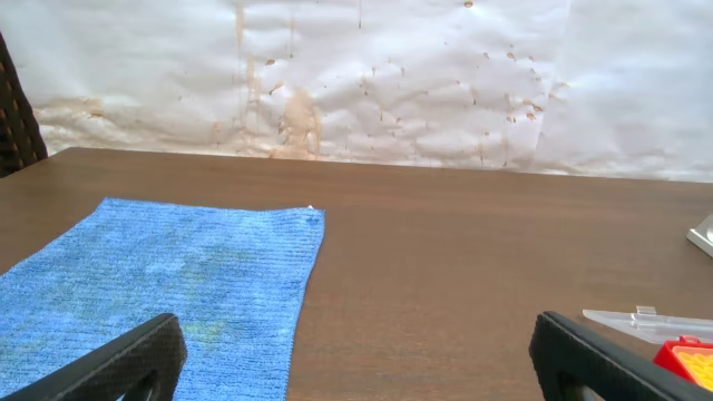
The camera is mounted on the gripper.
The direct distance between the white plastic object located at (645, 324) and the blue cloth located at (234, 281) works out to 38.2 cm.
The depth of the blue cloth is 35.7 cm.
